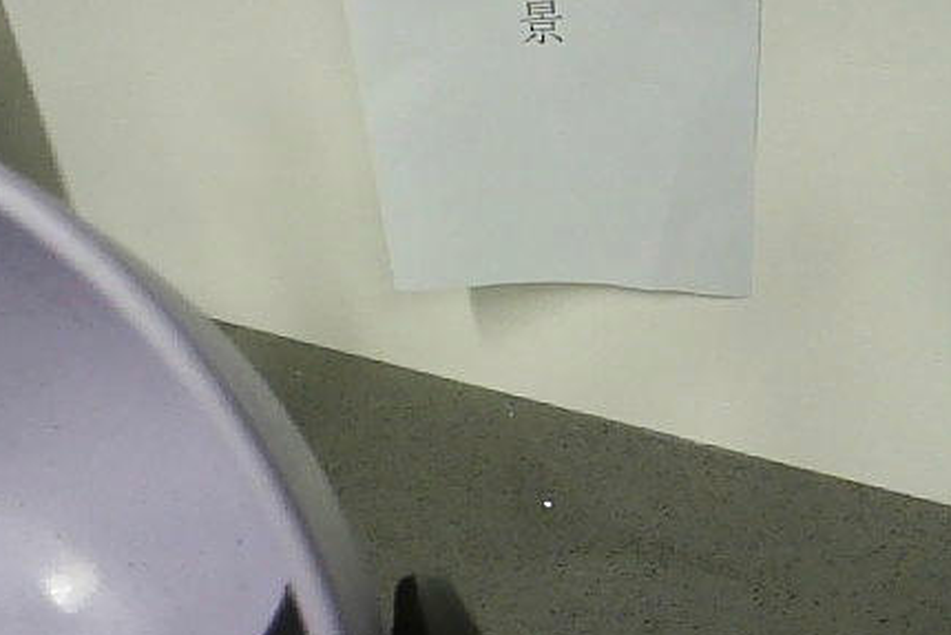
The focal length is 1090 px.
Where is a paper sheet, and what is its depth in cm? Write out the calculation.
Pixel: (556, 40)
Edge pixels: (363, 91), (755, 91)
Apparent size = 755 − 363 = 392 px
Physical size ≈ 20.1 cm
Distance = focal length × physical size ÷ apparent size = 1090 × 20.1 ÷ 392 = 55.9 cm
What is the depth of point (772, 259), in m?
0.579
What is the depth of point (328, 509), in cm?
10.0
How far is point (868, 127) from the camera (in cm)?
50.9
